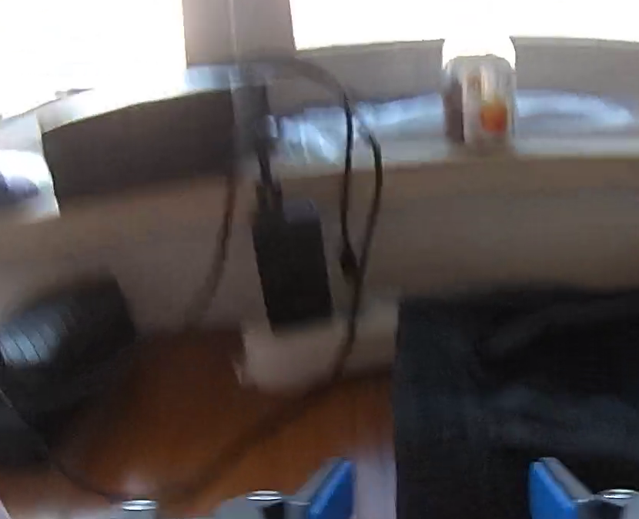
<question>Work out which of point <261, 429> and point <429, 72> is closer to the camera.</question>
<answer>point <261, 429></answer>
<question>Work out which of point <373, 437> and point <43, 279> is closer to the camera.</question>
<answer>point <373, 437></answer>
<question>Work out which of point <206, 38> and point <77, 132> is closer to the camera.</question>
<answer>point <77, 132></answer>
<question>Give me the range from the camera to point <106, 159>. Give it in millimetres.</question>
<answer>333</answer>
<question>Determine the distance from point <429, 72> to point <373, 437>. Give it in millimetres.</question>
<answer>301</answer>
